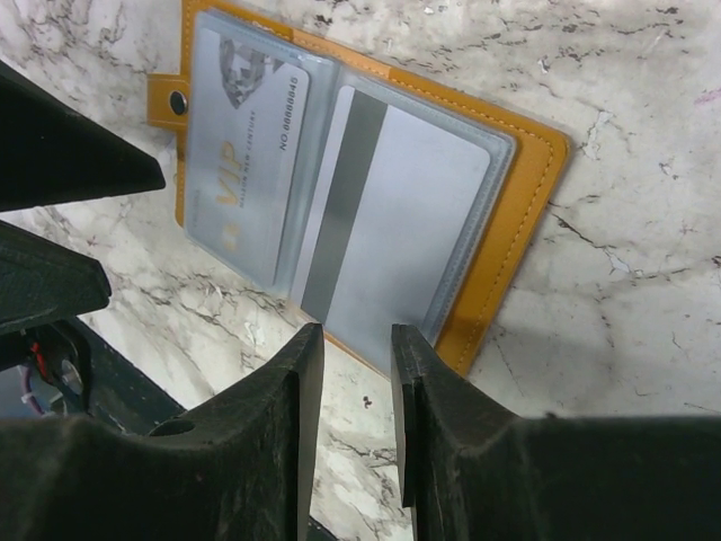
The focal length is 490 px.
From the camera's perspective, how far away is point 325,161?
0.163 meters

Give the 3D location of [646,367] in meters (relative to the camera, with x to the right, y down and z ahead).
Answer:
(0.078, 0.027, 0.130)

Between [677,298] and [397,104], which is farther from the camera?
[397,104]

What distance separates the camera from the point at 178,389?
304 millimetres

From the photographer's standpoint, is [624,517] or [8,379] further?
[8,379]

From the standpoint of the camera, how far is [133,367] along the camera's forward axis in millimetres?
336

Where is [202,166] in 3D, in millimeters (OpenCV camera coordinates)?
(-64, -42, 201)

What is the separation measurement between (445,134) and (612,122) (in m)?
0.043

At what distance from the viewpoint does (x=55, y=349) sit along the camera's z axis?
39.5 centimetres

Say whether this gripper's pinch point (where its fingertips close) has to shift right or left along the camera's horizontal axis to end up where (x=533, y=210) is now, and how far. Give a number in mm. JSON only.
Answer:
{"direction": "right", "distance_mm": 48}

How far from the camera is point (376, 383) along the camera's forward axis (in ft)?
0.642

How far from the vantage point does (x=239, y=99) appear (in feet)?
0.581

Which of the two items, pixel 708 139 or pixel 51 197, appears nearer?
pixel 708 139

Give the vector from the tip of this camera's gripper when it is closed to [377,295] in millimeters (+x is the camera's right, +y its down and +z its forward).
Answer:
(7, -11, 17)

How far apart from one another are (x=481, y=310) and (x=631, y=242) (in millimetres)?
47

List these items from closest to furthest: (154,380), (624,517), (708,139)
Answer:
(624,517), (708,139), (154,380)

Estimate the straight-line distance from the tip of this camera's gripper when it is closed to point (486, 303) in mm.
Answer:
40

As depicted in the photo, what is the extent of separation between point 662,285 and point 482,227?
0.161 feet

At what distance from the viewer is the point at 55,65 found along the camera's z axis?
0.921 ft

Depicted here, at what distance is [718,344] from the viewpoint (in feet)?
0.384

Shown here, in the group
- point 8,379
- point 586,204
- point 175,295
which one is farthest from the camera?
point 8,379

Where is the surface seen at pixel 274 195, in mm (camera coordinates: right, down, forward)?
(-31, -27, 181)

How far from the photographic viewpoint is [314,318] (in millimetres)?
189

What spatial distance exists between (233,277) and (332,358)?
6.5cm

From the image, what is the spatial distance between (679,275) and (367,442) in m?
0.139

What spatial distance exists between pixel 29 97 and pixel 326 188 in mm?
112

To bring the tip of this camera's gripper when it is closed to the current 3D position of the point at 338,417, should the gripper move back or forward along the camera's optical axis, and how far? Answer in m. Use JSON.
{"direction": "forward", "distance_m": 0.067}
